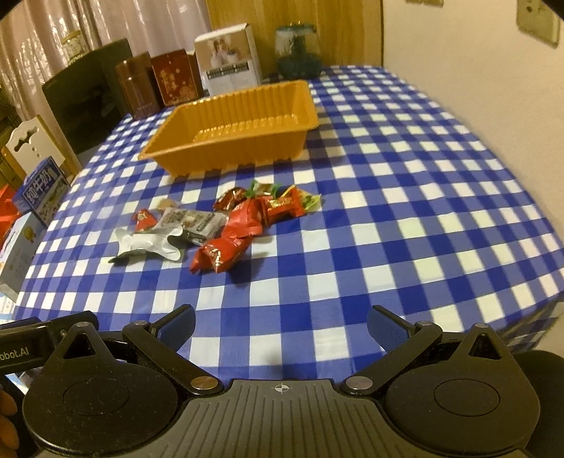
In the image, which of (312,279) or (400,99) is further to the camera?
(400,99)

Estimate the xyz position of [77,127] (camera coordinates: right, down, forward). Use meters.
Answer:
(-0.828, -0.471, 0.752)

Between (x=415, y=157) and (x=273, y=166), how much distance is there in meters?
0.22

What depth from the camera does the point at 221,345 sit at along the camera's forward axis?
0.22 meters

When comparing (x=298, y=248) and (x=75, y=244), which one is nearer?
(x=298, y=248)

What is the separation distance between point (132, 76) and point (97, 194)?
38.4 centimetres

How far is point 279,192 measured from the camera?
0.33 meters

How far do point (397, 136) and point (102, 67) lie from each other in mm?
955

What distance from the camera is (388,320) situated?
0.10m

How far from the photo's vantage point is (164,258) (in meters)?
0.29

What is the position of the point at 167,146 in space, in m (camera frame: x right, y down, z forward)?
(-0.201, -0.170, 0.411)

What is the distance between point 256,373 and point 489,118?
53.5 centimetres

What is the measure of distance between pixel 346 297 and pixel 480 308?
138 millimetres

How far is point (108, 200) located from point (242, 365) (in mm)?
381

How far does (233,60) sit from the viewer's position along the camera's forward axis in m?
0.53

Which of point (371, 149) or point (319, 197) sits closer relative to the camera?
point (319, 197)

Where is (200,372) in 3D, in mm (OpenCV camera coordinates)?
(-21, 34, 61)

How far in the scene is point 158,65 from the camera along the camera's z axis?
20.96 inches

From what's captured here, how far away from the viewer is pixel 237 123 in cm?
49.1

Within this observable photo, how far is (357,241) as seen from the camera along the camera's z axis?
0.27m

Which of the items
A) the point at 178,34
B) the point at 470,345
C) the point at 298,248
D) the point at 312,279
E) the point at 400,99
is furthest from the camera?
the point at 178,34

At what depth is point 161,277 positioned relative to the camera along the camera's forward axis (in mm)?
276

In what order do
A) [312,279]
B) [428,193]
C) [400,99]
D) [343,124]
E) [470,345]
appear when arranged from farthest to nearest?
[400,99] → [343,124] → [428,193] → [312,279] → [470,345]
